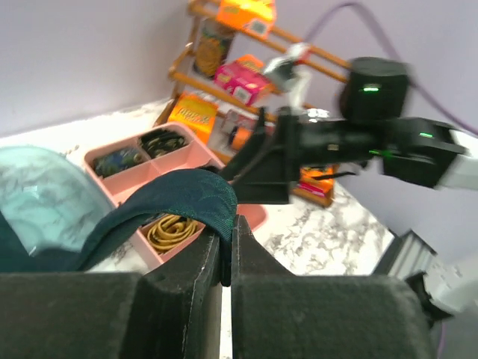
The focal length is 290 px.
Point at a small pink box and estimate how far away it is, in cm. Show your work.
Pixel: (244, 84)
Opposite edges: (220, 67), (263, 96)
Span in pixels = √((263 − 220)² + (96 − 67)²) = 52 px
True span ≈ 11.8 cm
Depth = focal length × true span / span in pixels = 290 × 11.8 / 52 = 65.8 cm
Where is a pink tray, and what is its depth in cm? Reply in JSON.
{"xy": [118, 186], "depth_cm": 56.6}
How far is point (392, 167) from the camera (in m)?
0.34
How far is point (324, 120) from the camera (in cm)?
36.2
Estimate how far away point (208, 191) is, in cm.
13.5
